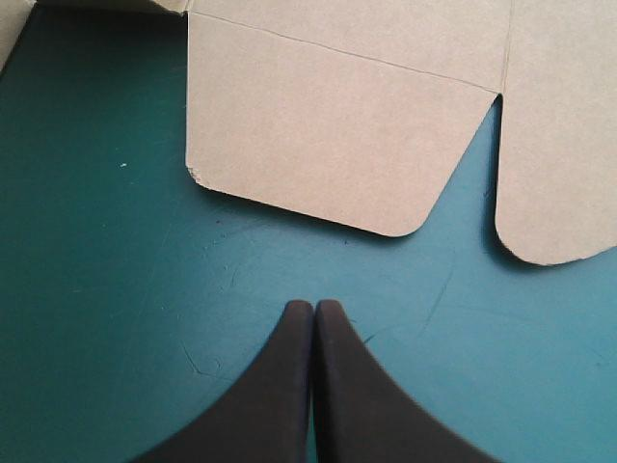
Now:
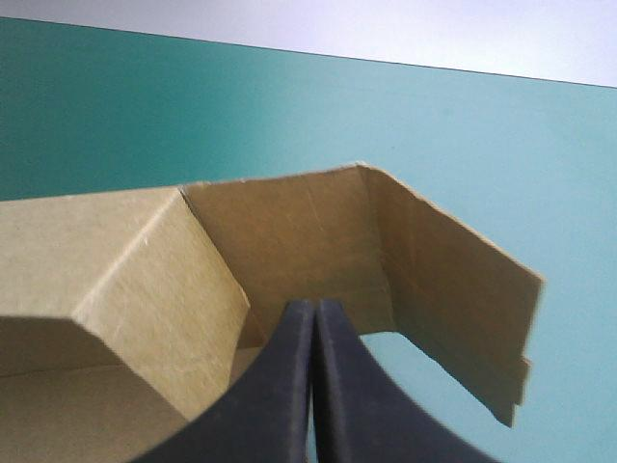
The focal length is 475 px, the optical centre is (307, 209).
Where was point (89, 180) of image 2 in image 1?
out of view
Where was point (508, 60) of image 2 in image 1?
out of view
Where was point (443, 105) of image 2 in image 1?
out of view
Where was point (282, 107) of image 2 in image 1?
out of view
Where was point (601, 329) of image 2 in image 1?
out of view
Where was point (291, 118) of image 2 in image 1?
out of view
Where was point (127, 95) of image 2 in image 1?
out of view
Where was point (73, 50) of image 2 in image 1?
out of view
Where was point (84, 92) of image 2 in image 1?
out of view
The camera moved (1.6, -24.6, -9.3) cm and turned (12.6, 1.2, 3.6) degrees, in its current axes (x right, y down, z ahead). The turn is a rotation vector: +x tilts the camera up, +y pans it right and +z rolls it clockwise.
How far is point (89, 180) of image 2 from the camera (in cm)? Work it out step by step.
Same point in image 1: out of view, so can't triangulate
Estimated depth ≈ 53.3 cm
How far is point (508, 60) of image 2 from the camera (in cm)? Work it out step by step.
Same point in image 1: out of view, so can't triangulate
Estimated depth ≈ 62.5 cm
